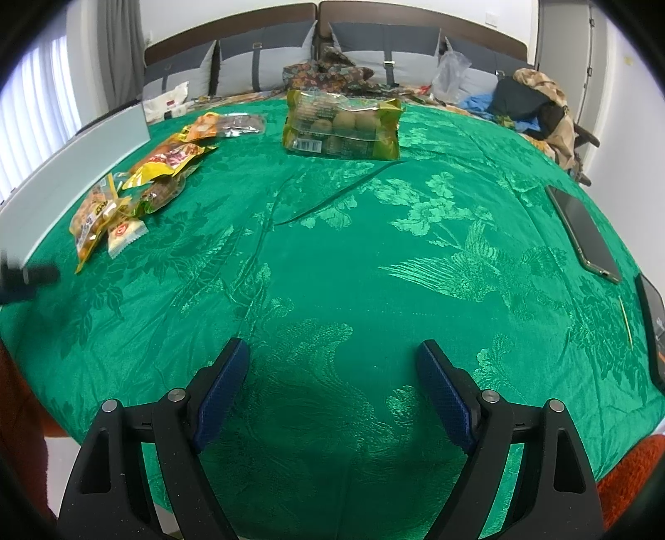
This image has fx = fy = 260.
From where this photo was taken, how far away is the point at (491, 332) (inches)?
4.6
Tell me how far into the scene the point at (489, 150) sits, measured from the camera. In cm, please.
30.6
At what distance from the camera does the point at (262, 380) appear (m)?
0.104
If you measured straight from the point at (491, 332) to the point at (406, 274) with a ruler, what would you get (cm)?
6.0
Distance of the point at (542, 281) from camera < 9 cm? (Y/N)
N
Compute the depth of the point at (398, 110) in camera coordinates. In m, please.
0.203
